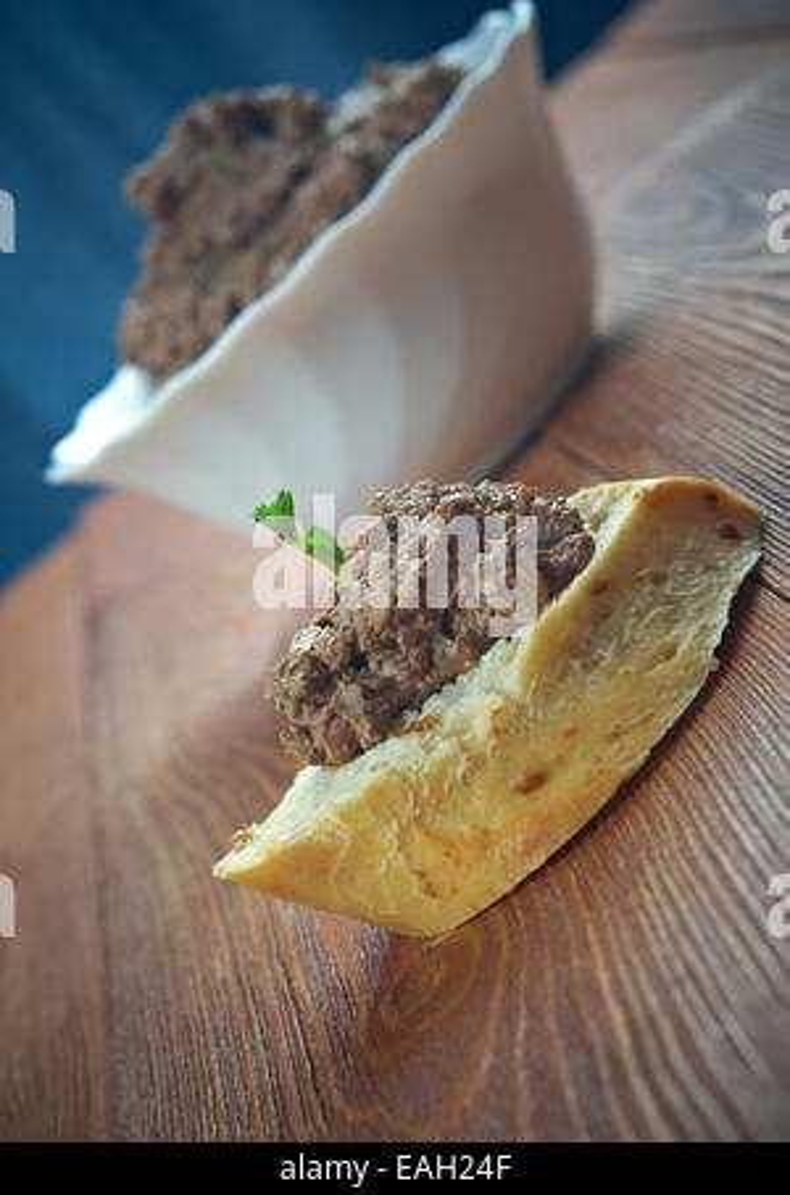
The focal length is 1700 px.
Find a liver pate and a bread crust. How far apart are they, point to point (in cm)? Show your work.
Liver pate: pixel (256, 198), depth ≈ 41.1 cm
Bread crust: pixel (520, 727), depth ≈ 28.1 cm
Difference in the image plane ≈ 12.9 cm
Depth difference = 41.1 − 28.1 = 13.0 cm
Straight-line distance = √(difference in the image plane² + depth difference²) = √(12.9² + 13.0²) = 18.3 cm
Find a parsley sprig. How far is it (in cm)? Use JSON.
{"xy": [293, 535], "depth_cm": 27.4}
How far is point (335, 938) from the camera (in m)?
0.32
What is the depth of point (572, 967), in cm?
26.7
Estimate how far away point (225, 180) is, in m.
0.42
